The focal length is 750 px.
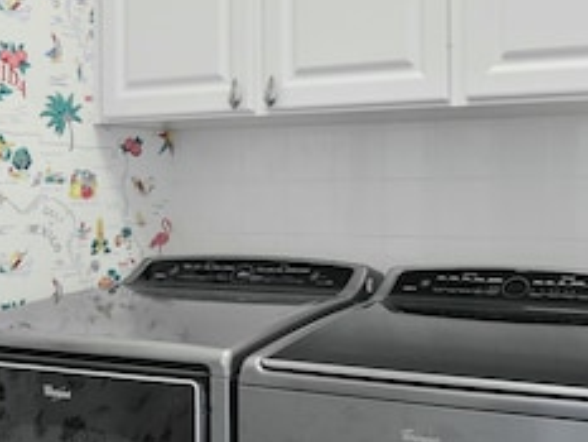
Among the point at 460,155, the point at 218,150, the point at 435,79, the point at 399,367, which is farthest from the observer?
the point at 218,150

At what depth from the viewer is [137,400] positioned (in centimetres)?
149

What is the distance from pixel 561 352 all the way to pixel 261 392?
0.53m

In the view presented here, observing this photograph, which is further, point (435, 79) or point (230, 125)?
point (230, 125)

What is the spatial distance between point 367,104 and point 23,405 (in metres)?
0.90

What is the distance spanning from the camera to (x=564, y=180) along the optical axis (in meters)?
1.69

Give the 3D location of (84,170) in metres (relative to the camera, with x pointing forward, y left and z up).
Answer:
(2.04, 0.51, 0.13)

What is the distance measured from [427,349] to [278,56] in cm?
76

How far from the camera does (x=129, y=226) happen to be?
7.17 ft

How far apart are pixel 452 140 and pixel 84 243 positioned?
97cm

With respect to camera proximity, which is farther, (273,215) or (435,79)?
(273,215)

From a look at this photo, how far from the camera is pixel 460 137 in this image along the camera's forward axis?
1825mm

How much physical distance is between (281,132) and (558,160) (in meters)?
0.78

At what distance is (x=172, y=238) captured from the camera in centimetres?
231

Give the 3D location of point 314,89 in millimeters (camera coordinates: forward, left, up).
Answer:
(1678, -54, 293)

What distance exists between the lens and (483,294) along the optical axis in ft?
5.56

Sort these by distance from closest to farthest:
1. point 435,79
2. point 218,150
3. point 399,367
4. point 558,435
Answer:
point 558,435 → point 399,367 → point 435,79 → point 218,150

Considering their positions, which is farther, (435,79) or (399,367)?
(435,79)

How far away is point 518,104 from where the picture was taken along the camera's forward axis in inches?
58.1

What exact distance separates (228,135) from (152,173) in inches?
9.4

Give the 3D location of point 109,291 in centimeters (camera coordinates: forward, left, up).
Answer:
(208, 45, -18)

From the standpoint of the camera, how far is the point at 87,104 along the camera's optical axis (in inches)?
80.1

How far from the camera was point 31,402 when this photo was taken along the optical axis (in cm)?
162
